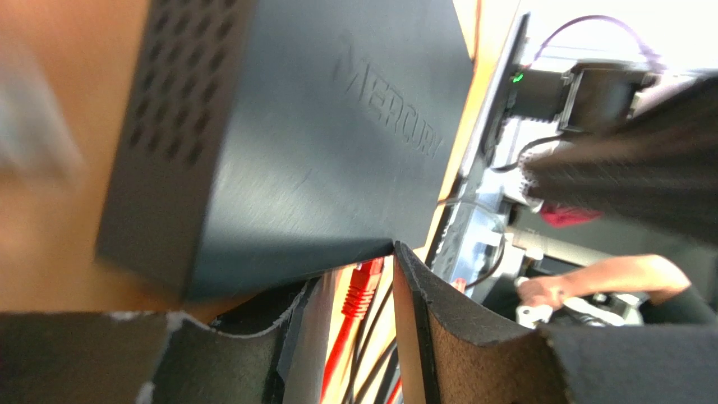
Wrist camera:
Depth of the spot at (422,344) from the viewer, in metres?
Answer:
0.070 m
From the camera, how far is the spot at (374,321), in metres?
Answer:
0.228 m
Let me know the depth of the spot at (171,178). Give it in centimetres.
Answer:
6.2 cm
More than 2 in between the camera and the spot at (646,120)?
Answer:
yes
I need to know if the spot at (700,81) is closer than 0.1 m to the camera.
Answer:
no
